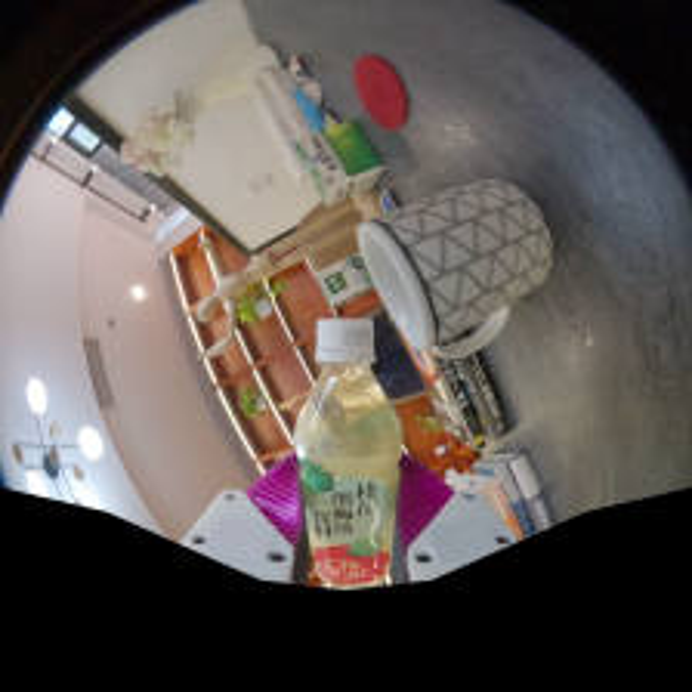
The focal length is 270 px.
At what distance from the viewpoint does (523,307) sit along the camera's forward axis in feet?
0.554

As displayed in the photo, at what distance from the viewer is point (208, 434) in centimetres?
211.8

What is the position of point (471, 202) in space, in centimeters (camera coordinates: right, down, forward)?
(6.1, -7.1, 11.0)

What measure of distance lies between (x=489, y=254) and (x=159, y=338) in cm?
258.1

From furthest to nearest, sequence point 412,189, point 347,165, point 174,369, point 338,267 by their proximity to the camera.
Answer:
point 174,369 → point 338,267 → point 347,165 → point 412,189

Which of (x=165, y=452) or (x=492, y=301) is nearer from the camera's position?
(x=492, y=301)

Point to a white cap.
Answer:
(347, 341)

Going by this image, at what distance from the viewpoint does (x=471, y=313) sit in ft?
0.390

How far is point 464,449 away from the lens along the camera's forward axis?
7.698ft

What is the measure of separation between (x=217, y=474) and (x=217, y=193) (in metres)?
2.156

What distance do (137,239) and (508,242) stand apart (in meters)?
3.165

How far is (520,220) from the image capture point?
104mm

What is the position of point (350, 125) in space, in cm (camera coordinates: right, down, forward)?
(0.3, -26.4, 24.3)

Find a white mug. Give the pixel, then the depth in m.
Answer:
[464, 254], 0.105 m

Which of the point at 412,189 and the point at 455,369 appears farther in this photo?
the point at 455,369

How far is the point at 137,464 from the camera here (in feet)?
4.011

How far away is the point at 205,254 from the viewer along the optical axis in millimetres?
2521

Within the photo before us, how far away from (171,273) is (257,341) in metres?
1.292

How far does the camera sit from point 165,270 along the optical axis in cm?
238.2
